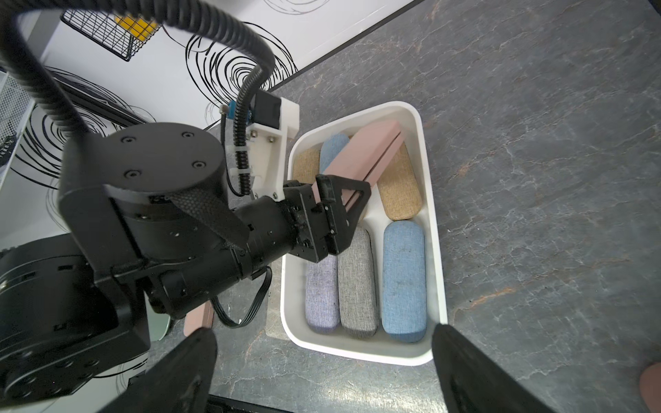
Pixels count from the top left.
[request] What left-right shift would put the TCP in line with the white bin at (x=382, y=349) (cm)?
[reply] right 7.7 centimetres
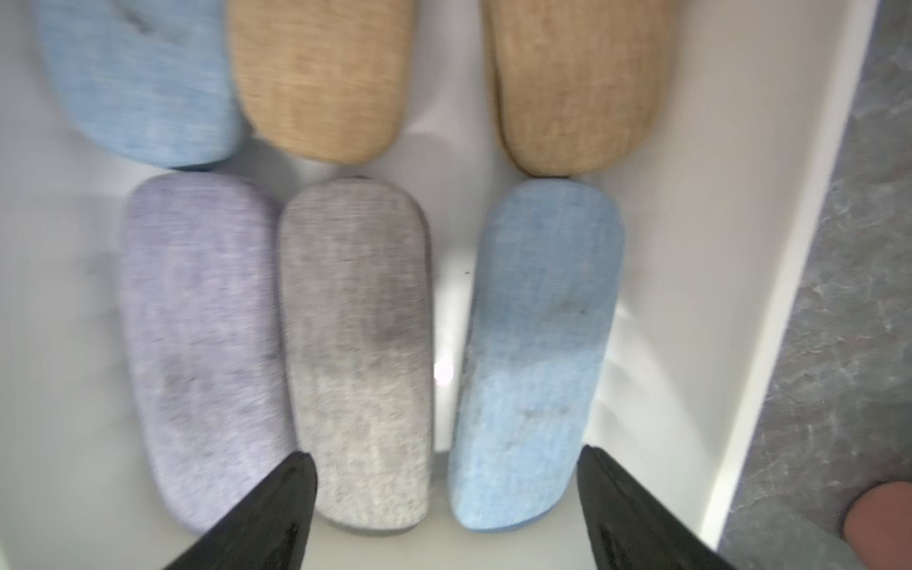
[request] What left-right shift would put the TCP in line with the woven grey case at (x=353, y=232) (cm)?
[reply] left 3.5 centimetres
